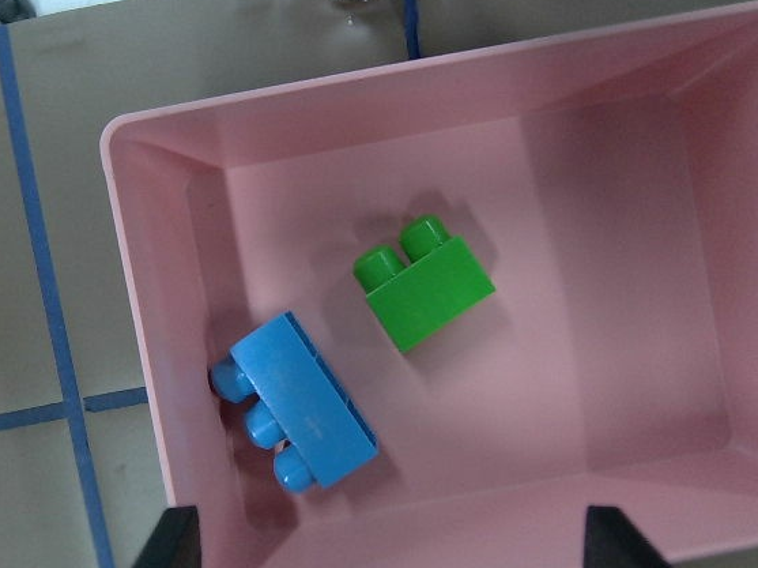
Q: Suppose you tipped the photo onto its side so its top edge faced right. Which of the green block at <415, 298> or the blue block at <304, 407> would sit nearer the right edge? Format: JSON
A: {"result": "the green block"}
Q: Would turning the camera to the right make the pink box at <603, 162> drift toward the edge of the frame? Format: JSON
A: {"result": "no"}
